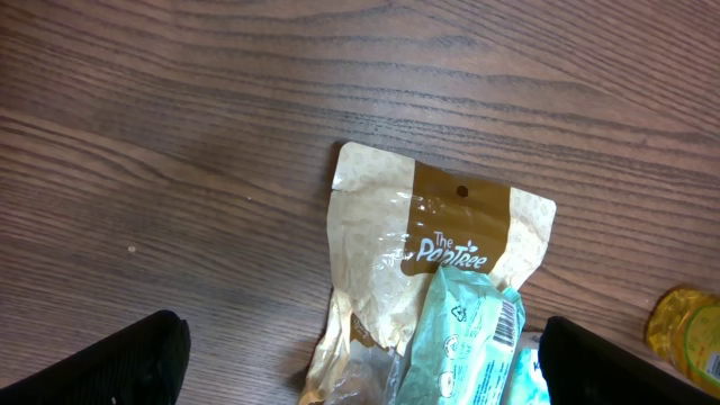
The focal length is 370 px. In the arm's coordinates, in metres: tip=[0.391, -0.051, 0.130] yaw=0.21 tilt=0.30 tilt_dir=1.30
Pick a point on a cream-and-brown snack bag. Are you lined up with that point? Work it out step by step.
Cream-and-brown snack bag: at (419, 217)
Going straight down, the gripper lands at: (331, 229)
Offset right in the picture ≈ 0.047 m
Offset up in the picture ≈ 0.006 m
Picture right, in the arm's axes = (cos(yaw), sin(yaw)) = (cos(0.21), sin(0.21)) = (0.978, 0.208)
Picture up, in the arm's axes = (-sin(yaw), cos(yaw)) = (-0.208, 0.978)
Move = offset right · picture right + offset up · picture up = 0.047 · (0.978, 0.208) + 0.006 · (-0.208, 0.978) = (0.045, 0.016) m
Goal = tip + move = (0.391, -0.051) + (0.045, 0.016) = (0.436, -0.035) m
Length of the move = √(0.045² + 0.016²) = 0.048 m
Lined up (within 0.02 m)? 0.048 ≥ 0.02, so no
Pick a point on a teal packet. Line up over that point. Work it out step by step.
Teal packet: at (470, 324)
Going straight down, the gripper lands at: (331, 229)
Offset right in the picture ≈ 0.076 m
Offset up in the picture ≈ -0.052 m
Picture right, in the arm's axes = (cos(yaw), sin(yaw)) = (cos(0.21), sin(0.21)) = (0.978, 0.208)
Picture up, in the arm's axes = (-sin(yaw), cos(yaw)) = (-0.208, 0.978)
Move = offset right · picture right + offset up · picture up = 0.076 · (0.978, 0.208) + (-0.052) · (-0.208, 0.978) = (0.085, -0.035) m
Goal = tip + move = (0.391, -0.051) + (0.085, -0.035) = (0.476, -0.086) m
Length of the move = √(0.085² + (-0.035)²) = 0.092 m
Lined up already (within 0.02 m)? 0.092 ≥ 0.02, so no
